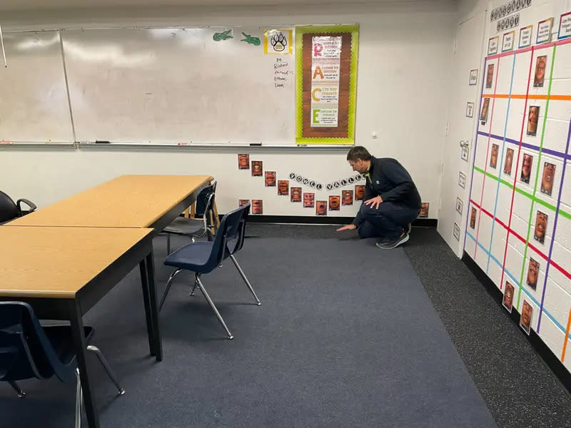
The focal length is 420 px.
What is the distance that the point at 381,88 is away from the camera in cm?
423

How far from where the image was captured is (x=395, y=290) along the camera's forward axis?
3109 mm

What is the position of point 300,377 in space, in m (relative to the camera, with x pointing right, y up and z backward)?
(0.08, -0.84, -2.18)

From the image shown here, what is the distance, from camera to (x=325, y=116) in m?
4.31

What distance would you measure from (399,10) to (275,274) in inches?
108

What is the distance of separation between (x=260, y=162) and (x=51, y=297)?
3.17 m

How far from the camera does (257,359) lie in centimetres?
233

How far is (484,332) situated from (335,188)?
7.55 ft

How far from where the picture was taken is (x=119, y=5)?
4098mm

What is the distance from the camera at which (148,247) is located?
217 cm

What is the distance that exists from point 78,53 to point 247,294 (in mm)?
3191

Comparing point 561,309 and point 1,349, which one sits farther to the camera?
point 561,309

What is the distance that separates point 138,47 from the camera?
4.30 metres

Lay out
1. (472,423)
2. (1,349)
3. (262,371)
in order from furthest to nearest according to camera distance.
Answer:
(262,371), (472,423), (1,349)

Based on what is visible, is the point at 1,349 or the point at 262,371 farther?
the point at 262,371

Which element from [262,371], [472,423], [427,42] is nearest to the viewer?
[472,423]

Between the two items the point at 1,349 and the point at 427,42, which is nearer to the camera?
the point at 1,349

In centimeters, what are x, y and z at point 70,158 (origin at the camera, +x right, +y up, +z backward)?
(-238, 61, -469)

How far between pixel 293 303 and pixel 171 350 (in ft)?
2.92

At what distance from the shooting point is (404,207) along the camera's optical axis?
3975 mm

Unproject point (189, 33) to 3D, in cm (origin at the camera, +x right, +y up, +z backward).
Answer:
(-96, 181, -423)

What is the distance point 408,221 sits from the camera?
4.01 metres

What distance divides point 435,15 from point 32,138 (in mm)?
4377
